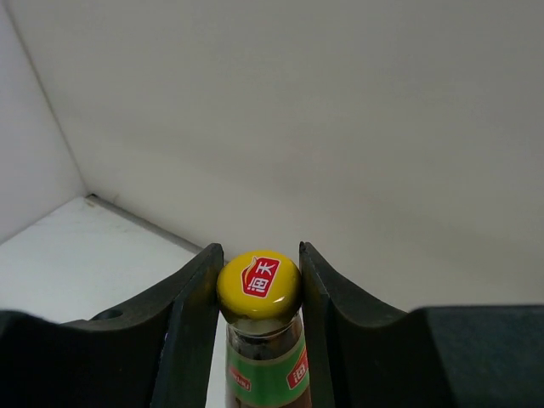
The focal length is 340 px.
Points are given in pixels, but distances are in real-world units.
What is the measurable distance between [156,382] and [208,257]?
0.200 feet

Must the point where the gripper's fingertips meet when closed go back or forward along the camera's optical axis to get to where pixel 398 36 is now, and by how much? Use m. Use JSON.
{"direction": "forward", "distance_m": 0.215}

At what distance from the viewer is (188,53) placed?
0.500 metres

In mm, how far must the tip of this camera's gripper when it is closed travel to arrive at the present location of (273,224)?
479

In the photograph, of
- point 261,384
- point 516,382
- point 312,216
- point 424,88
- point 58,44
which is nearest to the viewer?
point 516,382

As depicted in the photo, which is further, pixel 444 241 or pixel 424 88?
pixel 444 241

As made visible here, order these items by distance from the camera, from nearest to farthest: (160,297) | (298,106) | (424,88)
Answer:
1. (160,297)
2. (424,88)
3. (298,106)

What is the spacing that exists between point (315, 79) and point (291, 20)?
7.5cm

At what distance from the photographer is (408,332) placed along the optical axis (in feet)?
0.117

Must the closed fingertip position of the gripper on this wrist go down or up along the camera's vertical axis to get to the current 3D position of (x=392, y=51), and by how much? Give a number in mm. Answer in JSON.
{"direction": "up", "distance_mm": 194}

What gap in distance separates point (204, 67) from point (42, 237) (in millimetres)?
573

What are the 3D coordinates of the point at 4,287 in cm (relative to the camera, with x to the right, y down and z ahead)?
(-53.4, 16.1, 65.9)

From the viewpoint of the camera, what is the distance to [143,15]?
49.8cm

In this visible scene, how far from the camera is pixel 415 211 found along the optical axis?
0.475 m

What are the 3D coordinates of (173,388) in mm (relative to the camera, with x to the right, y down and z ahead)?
(-22, 40, 73)

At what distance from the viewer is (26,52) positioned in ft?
2.199

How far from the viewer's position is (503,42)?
0.325 metres

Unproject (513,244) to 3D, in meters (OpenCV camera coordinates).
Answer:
(0.314, 0.050, 0.435)

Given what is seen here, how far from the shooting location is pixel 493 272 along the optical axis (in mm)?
472

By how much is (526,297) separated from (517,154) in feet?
0.744

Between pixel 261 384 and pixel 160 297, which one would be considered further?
pixel 261 384

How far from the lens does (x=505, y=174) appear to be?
0.392m

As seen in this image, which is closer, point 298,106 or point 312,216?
point 298,106

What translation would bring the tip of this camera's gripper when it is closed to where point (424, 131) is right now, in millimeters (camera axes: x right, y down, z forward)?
(189, -111, 259)

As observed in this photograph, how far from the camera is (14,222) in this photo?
29.77 inches

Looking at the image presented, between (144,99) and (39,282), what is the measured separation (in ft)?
1.409
